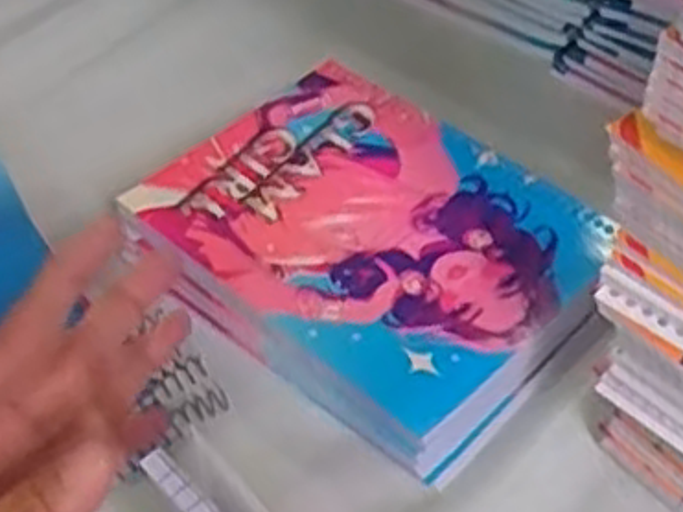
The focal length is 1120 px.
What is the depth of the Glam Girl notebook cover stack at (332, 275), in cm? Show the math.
Opposite edges: (186, 152), (522, 399)
Real span ≈ 19.7 cm
Span in pixels = √((522 − 186)² + (399 − 152)²) = 417 px
Depth = focal length × real span ÷ span in pixels = 1120 × 19.7 ÷ 417 = 52.9 cm
